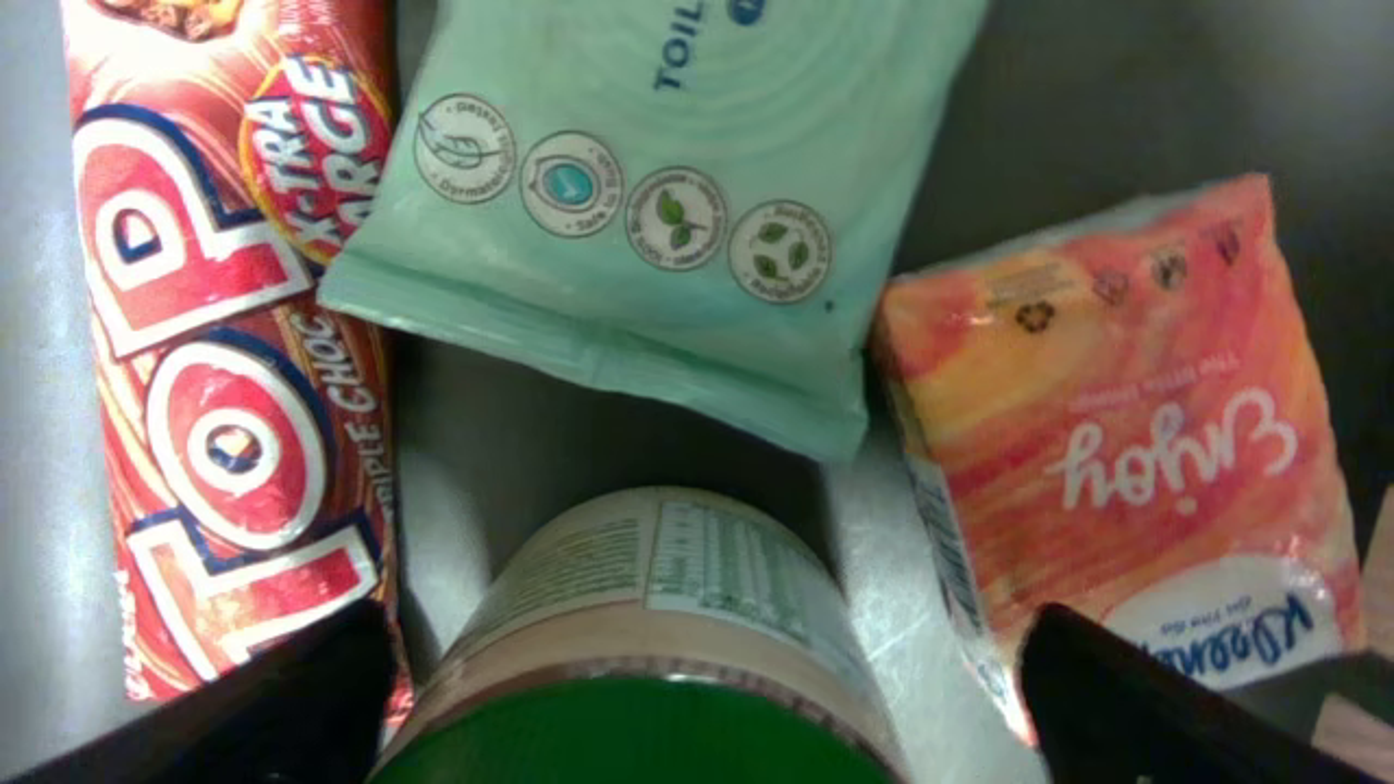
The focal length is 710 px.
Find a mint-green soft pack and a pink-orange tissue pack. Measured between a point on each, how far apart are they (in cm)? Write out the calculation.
Mint-green soft pack: at (632, 229), depth ~ 10.1 cm
Pink-orange tissue pack: at (1096, 351), depth ~ 9.4 cm
Difference across the image ~ 6.5 cm
Depth difference = 10.1 - 9.4 = 0.7 cm
Straight-line distance = sqrt(difference across the image**2 + depth difference**2) = sqrt(6.5**2 + 0.7**2) = 6.5 cm
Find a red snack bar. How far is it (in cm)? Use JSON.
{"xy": [229, 88], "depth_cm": 10.0}
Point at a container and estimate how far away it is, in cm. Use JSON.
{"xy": [656, 663], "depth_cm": 6.7}
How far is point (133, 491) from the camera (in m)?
0.11
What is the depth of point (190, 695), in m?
0.07
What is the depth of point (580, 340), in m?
0.11
